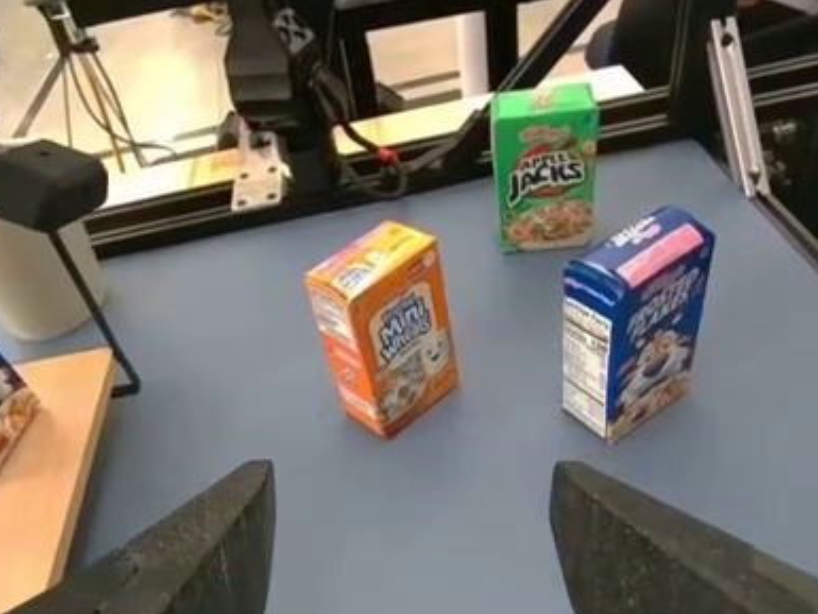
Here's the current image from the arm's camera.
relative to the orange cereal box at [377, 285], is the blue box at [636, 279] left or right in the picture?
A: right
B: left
A: right
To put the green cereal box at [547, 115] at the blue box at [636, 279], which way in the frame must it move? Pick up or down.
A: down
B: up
A: down
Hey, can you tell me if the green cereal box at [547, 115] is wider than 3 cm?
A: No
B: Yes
B: Yes
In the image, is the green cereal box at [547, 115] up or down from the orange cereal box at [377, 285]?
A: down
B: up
B: up
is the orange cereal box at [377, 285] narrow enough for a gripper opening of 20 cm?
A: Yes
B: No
A: Yes
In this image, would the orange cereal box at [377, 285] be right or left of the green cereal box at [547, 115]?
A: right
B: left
B: left
